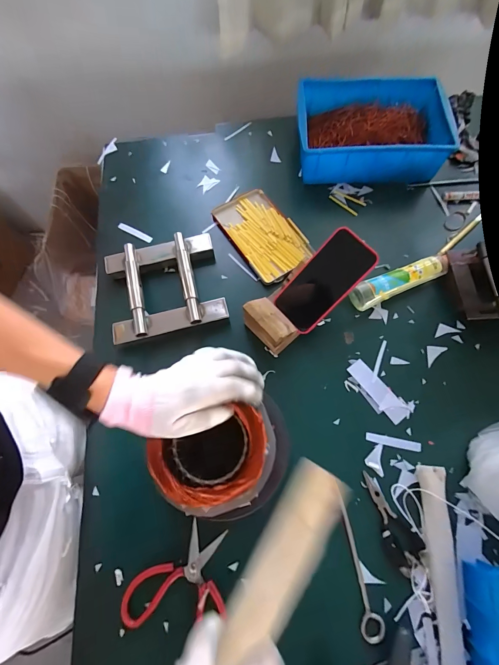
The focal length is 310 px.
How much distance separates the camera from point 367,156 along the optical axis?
582 mm

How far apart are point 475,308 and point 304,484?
16.53 inches

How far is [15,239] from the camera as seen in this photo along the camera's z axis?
134.9 cm

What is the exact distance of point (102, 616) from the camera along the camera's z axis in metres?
0.404

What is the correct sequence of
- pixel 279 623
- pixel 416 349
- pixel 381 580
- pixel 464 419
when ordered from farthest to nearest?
pixel 416 349, pixel 464 419, pixel 381 580, pixel 279 623

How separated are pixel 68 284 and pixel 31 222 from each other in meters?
0.517

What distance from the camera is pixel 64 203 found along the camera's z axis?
3.396ft

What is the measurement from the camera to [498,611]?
33.5cm

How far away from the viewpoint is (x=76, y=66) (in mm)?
959

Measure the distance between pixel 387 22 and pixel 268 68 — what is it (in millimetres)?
325

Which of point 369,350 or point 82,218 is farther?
point 82,218

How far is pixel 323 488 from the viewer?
29.8cm

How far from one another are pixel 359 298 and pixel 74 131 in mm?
1280

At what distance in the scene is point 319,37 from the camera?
862mm

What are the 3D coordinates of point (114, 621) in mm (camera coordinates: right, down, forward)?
(-175, 375, 401)

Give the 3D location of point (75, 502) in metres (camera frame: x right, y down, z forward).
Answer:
(-0.270, 0.263, 0.480)

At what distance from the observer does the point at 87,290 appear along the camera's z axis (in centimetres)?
109.9

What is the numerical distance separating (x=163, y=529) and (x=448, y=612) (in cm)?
38.0

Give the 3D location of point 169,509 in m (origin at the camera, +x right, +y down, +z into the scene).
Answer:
(-0.115, 0.253, 0.442)

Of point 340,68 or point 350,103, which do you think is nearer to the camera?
point 350,103

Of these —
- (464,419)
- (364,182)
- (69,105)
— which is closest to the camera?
(464,419)

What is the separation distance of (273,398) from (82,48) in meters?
1.141

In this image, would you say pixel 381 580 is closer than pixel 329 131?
Yes
